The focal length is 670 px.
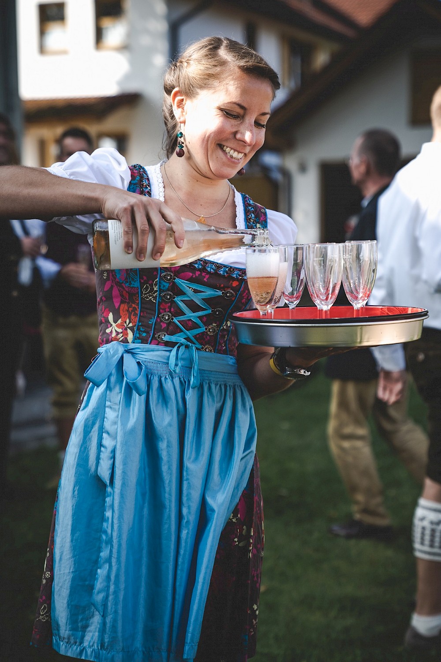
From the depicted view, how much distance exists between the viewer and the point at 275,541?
3967 millimetres

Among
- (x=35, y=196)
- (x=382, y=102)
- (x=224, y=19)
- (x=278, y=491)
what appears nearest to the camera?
(x=35, y=196)

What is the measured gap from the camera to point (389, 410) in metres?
4.08

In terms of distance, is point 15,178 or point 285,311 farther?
point 285,311

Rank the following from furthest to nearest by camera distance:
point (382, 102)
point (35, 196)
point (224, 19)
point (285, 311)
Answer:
point (224, 19)
point (382, 102)
point (285, 311)
point (35, 196)

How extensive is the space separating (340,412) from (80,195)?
293 centimetres

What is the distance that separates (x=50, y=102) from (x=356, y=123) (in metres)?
7.29

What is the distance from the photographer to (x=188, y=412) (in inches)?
68.8

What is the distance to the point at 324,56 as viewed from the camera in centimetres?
2159

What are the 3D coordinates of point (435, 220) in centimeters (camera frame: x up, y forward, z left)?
(45, 268, -86)

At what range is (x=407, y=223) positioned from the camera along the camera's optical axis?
2.75 meters

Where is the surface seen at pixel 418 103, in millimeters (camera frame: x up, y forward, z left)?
(4905, 14367, -4281)

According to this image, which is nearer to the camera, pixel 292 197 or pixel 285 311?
pixel 285 311

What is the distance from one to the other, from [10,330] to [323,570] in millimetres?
2279

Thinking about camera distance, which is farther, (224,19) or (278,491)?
(224,19)

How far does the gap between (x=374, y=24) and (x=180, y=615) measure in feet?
45.7

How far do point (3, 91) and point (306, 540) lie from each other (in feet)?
14.2

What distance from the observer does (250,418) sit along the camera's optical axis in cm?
188

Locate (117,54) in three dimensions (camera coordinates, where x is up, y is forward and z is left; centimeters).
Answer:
(692, 1667, 257)

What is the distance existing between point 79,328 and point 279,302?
10.3 ft

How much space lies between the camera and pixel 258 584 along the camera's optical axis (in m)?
1.91

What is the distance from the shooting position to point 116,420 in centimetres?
172

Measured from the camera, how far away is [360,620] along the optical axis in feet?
10.2
